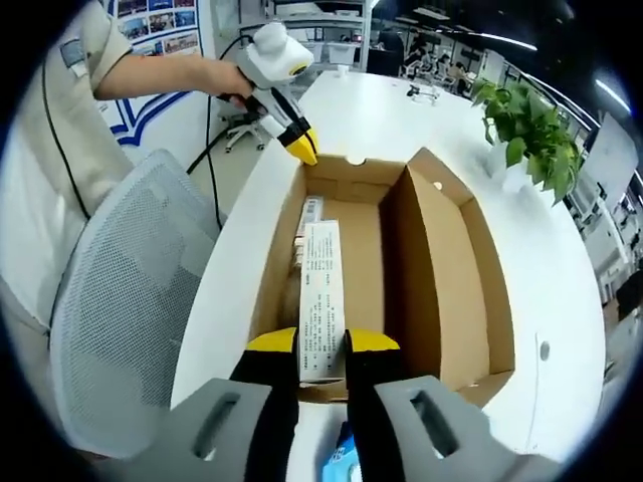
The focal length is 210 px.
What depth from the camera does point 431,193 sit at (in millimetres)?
277

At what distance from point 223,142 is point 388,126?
2.005 meters

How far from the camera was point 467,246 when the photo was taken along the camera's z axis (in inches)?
10.92

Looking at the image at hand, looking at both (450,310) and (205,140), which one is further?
(205,140)

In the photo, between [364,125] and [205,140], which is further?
[205,140]

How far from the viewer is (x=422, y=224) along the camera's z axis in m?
0.218

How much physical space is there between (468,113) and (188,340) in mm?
1440

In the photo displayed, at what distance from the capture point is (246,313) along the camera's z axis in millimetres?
242

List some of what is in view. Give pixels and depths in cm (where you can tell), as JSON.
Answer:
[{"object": "grey mesh chair", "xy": [130, 301]}, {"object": "person", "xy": [50, 171]}, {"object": "box", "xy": [442, 271], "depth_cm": 19.1}, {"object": "plant", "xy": [531, 131]}]

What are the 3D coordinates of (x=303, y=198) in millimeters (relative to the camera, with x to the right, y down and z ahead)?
(-28, -59, 317)

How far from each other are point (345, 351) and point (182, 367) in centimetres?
23.4

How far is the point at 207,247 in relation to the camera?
1.022ft

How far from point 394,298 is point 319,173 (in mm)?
206

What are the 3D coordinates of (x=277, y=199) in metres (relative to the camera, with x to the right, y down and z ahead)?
(-0.077, -0.066, 0.357)

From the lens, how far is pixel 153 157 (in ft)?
0.674

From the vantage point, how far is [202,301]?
0.246 metres

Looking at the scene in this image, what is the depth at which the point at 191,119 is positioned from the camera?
141.0cm

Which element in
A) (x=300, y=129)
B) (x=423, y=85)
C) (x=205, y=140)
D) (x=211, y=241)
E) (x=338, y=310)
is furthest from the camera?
(x=205, y=140)
